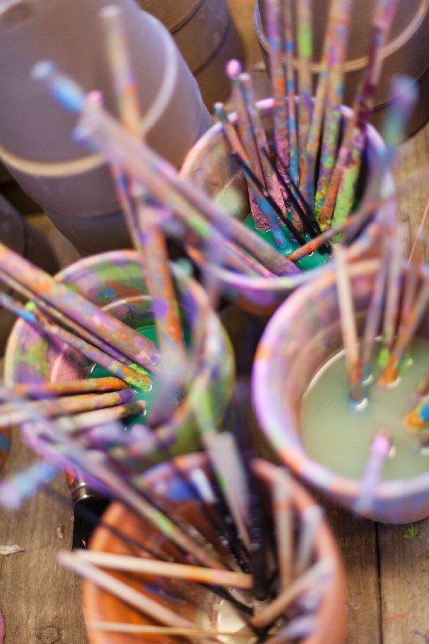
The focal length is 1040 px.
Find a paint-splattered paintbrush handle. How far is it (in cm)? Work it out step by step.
Location: (175, 187)
Opposite edges: (82, 117), (295, 272)
Apparent size = sqrt((295 - 82)**2 + (272 - 117)**2) = 263 px
Actual size ~ 11.9 cm
Distance = focal length * actual size / apparent size = 1040 * 11.9 / 263 = 47.1 cm
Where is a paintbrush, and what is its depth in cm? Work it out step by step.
Location: (148, 225)
Opposite edges: (110, 6), (171, 409)
Apparent size = sqrt((171 - 110)**2 + (409 - 6)**2) = 408 px
Actual size ~ 19.5 cm
Distance = focal length * actual size / apparent size = 1040 * 19.5 / 408 = 49.7 cm
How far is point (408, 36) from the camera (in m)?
0.650
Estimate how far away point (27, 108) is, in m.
0.575
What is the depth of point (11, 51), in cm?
57.2
